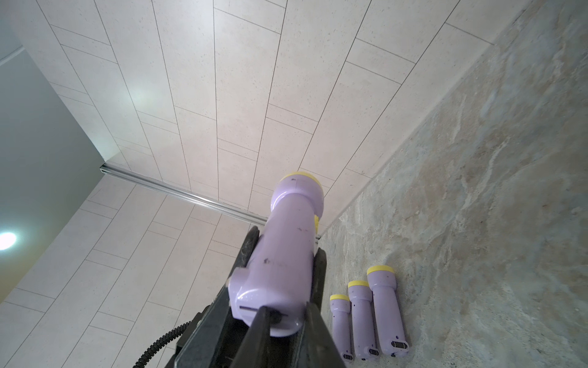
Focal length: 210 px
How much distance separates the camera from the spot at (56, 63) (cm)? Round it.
53 cm

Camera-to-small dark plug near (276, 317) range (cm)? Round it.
10 cm

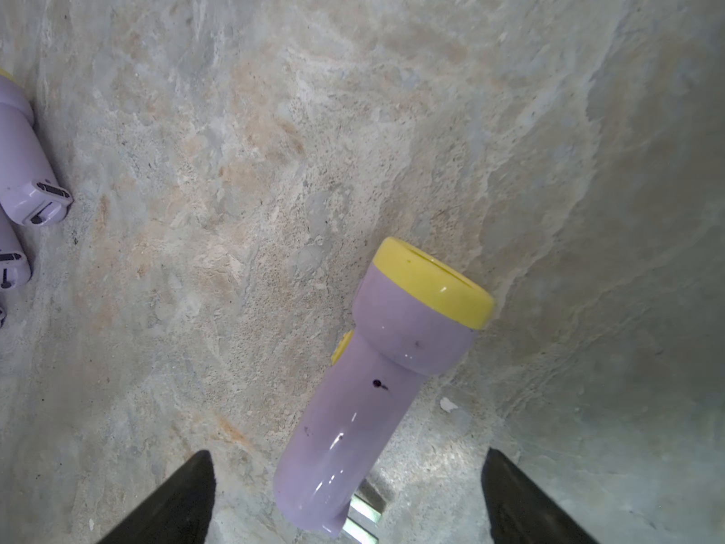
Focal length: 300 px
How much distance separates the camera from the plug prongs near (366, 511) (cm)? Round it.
15 cm

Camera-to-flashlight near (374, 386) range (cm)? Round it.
11 cm

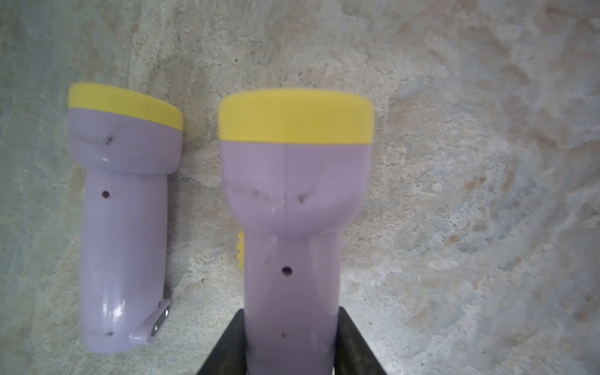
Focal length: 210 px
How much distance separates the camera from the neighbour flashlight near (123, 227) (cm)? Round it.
10 cm

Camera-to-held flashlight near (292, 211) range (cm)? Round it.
6 cm

